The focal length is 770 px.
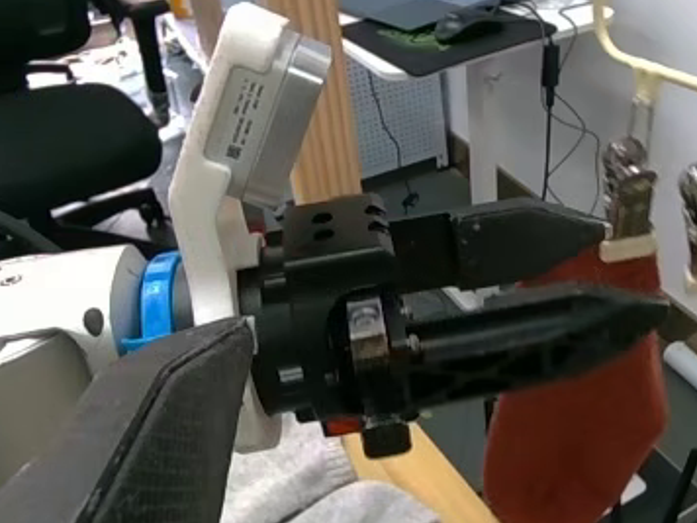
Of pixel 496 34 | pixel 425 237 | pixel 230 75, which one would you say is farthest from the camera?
pixel 496 34

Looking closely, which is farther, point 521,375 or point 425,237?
point 425,237

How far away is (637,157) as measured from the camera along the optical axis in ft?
0.809

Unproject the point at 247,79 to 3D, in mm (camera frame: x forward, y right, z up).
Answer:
(185, -23, 43)

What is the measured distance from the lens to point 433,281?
251mm

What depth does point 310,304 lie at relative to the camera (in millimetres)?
204

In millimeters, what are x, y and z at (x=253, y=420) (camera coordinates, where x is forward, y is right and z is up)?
(208, -24, -42)

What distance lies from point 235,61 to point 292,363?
0.077 m

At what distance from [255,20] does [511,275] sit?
0.380ft

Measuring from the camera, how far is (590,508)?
31.3 centimetres

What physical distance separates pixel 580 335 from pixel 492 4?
1188mm

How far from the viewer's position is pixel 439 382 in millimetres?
202

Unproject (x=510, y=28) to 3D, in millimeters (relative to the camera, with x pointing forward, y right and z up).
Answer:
(1163, 253, 362)

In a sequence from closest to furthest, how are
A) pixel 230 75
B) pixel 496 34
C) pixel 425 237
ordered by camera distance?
pixel 230 75, pixel 425 237, pixel 496 34

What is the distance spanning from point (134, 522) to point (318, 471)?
37.2 cm

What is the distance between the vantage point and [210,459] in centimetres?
9.2

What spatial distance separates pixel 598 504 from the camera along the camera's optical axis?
312 millimetres

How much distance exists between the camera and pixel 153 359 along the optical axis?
8.8cm

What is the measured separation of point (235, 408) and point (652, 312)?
0.472ft

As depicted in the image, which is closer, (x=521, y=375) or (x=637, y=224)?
(x=521, y=375)

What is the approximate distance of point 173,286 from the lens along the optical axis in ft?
0.719

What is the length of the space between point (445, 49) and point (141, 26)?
2.359 ft

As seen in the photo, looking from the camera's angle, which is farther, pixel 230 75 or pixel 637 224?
pixel 637 224
